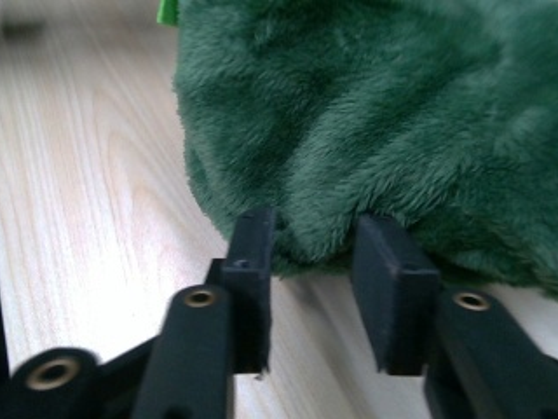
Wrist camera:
Operator: What's the length of the vector from the surface at (503, 322) to the surface at (342, 173)? In inches, please. A rough figure will do. Answer in JSON.
Robot: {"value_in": 2}
Operator: i need the depth for the cloth seen at (414, 123)
In inches, please. A rough figure will do. Answer in JSON.
Robot: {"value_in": 4}
Operator: Which lies at a shorter distance from the camera: the surface at (161, 191) or the surface at (126, 39)? Answer in JSON.
Robot: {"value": "surface at (161, 191)"}
Operator: What's the depth to the surface at (342, 173)? In inches, please. A rough figure will do. Answer in JSON.
Robot: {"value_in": 4}
Operator: For this image, determine the depth of the surface at (147, 194). In inches, please. A rough figure will do. Answer in JSON.
Robot: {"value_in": 7}
Operator: How do the surface at (503, 322) and the surface at (354, 130) compare, which is closer to the camera? Answer in JSON.
Robot: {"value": "surface at (503, 322)"}
Operator: Give me the depth of the surface at (501, 163). In inches, please. A rough figure will do. Answer in JSON.
Robot: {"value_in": 4}
Operator: Please determine how far apart the surface at (501, 163) and the cloth seen at (414, 123) are. In inches, please. A rough figure will do. Answer in JSON.
Robot: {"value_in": 1}
